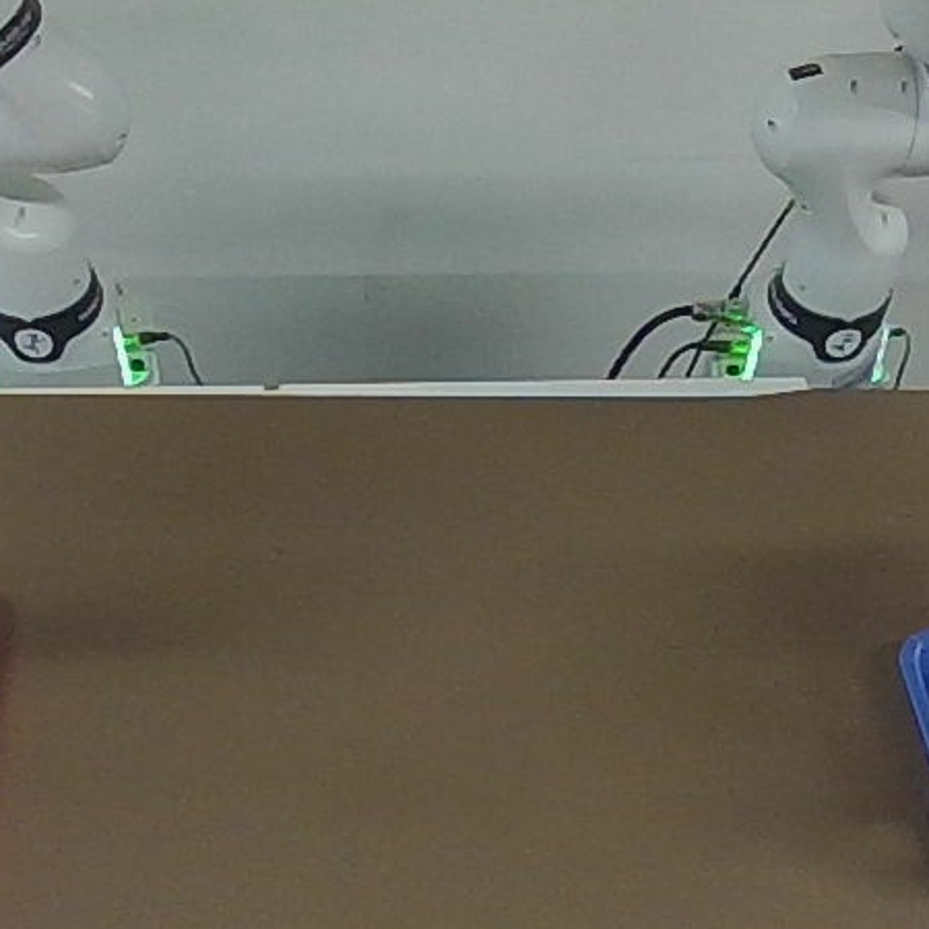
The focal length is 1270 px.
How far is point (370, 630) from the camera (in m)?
1.081
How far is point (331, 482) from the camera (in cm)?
117.8
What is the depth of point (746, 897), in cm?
94.3
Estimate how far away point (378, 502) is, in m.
1.167
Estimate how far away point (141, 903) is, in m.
0.929
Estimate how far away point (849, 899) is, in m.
0.943
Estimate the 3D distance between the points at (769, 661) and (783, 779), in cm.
11.5
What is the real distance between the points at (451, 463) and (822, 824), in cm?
47.7
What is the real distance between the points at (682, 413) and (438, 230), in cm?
74.1
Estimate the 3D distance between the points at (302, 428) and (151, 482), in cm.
15.3
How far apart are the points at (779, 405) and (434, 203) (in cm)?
74.7
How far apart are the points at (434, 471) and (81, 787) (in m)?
0.437
